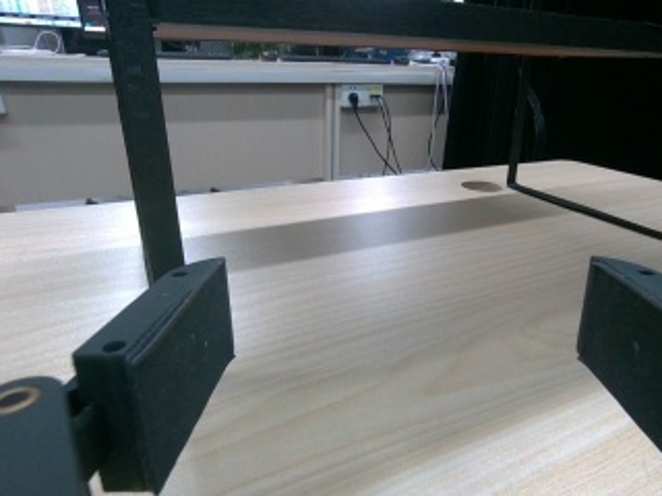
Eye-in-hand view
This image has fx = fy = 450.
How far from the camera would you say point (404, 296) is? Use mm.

252 mm

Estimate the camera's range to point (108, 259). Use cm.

31.1 cm

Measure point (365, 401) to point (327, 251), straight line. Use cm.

15.2 cm

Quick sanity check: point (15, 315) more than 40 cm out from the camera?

no

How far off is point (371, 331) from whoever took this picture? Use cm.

22.0 cm

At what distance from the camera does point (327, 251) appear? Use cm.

31.4 cm

